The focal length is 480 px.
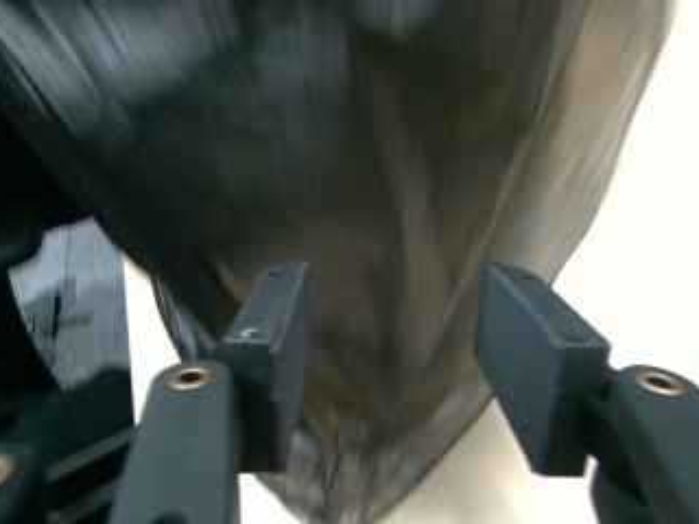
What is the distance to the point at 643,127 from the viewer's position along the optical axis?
322 mm

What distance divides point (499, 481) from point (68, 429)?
13.92 inches

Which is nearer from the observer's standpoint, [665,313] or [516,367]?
[516,367]

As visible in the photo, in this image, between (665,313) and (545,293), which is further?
(665,313)

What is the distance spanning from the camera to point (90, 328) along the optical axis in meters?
1.28

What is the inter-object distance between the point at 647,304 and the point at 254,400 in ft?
0.74

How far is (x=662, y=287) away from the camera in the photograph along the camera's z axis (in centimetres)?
23.5

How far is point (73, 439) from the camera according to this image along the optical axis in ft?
1.24

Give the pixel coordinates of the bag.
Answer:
[365,459]

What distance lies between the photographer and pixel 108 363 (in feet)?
3.90

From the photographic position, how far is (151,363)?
0.28 meters

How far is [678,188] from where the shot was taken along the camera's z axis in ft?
0.91

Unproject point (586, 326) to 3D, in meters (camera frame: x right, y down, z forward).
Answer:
(0.037, 0.010, 0.075)

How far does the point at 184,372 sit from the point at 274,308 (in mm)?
19

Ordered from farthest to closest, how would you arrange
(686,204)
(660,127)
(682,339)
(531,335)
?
(660,127) > (686,204) > (682,339) > (531,335)

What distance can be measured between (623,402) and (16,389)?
0.60 m

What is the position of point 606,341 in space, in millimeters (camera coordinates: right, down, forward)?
(38, 12, 70)

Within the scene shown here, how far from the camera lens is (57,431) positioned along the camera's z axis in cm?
38.8
